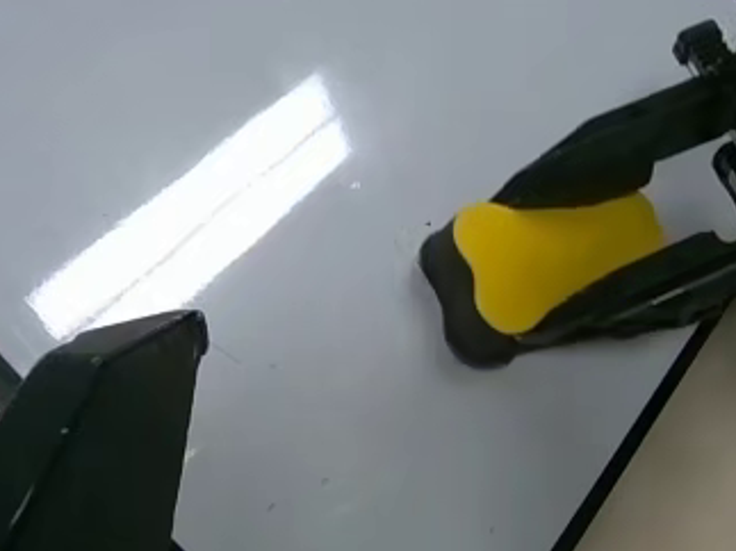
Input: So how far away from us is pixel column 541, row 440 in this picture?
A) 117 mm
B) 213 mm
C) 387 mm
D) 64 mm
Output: B
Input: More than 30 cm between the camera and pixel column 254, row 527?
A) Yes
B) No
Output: B
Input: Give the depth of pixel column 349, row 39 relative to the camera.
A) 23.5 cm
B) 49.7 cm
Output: A
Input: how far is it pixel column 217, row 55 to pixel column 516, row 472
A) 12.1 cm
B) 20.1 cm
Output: A
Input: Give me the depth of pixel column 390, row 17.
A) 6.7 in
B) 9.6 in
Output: B
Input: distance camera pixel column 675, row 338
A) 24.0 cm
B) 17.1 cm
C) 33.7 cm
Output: A
